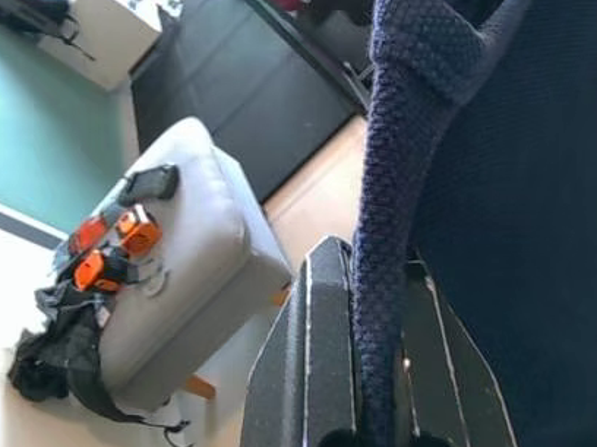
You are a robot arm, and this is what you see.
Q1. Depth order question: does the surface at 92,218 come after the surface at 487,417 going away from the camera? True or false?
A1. true

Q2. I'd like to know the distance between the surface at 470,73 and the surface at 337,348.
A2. 38 millimeters

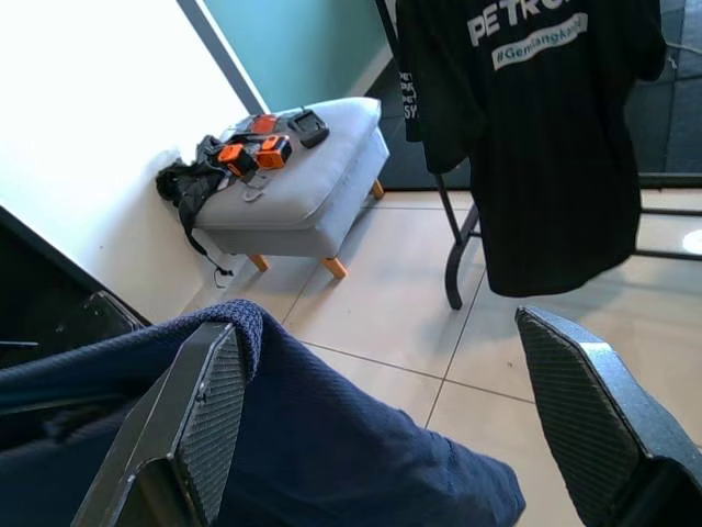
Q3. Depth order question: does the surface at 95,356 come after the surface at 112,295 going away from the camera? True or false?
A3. false

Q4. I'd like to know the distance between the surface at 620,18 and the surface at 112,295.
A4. 1271 millimeters

